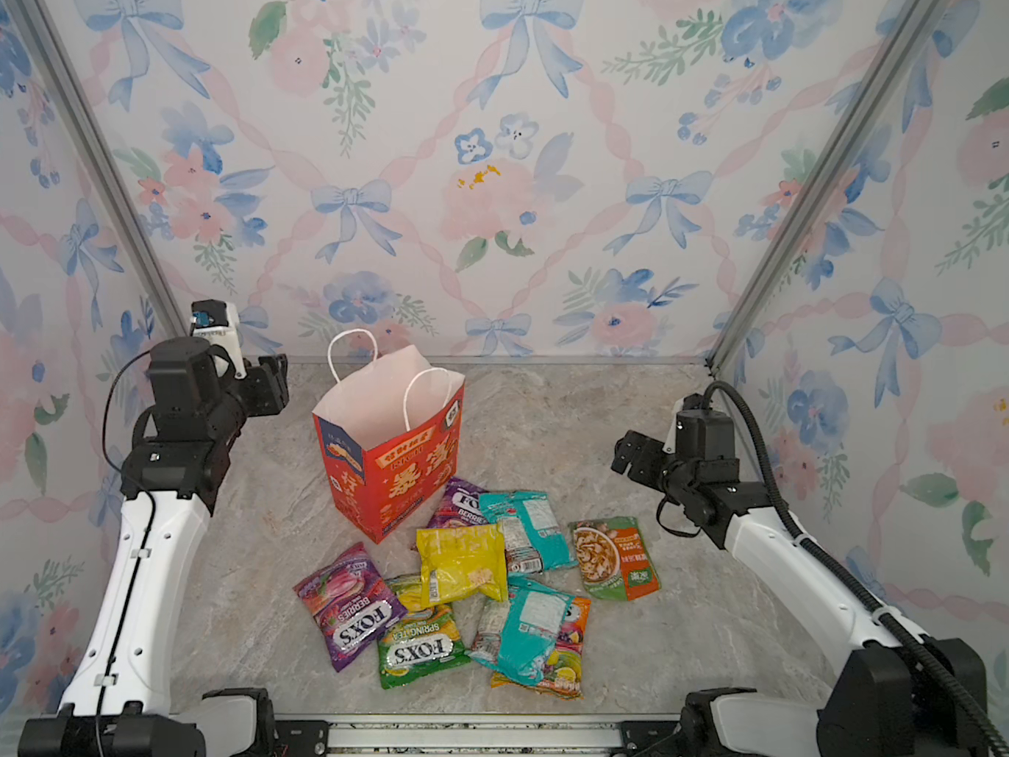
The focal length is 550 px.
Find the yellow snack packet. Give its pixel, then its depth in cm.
(456, 562), 87.6 cm
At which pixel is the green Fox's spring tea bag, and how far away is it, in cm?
(423, 642), 82.3 cm
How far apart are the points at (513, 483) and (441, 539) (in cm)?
20.9
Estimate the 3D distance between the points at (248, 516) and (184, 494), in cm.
52.0
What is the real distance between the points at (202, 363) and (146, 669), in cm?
27.3
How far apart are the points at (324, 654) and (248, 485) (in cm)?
35.0
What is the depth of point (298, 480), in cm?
104.0
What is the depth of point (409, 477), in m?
0.863
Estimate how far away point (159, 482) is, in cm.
49.4
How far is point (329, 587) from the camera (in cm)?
87.4
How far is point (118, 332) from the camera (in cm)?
99.5
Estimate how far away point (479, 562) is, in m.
0.880
